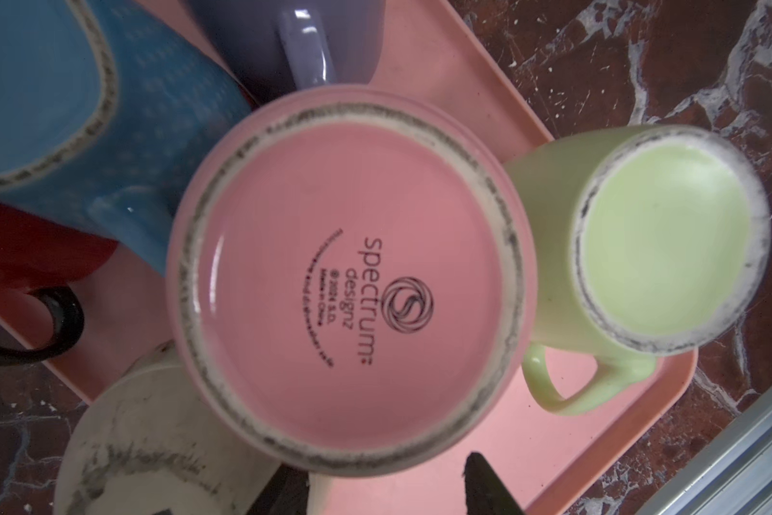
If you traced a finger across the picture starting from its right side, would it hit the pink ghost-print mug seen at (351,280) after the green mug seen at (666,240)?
yes
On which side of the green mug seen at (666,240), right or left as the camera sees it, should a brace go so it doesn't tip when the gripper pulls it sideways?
left
